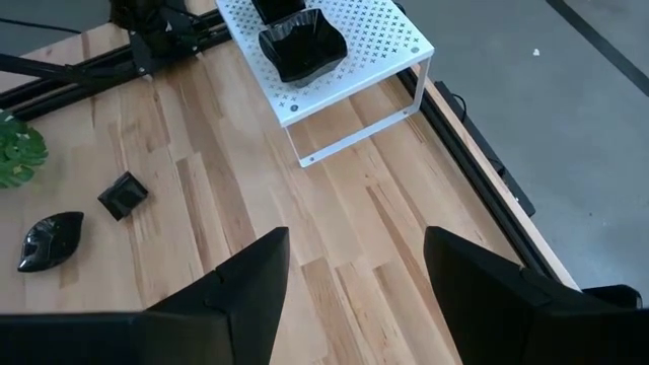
> So how far away from us is the square black mini plate at 127,193 in this picture?
520 mm
> More than 100 mm wide: is that true of the square black mini plate at 127,193?
no
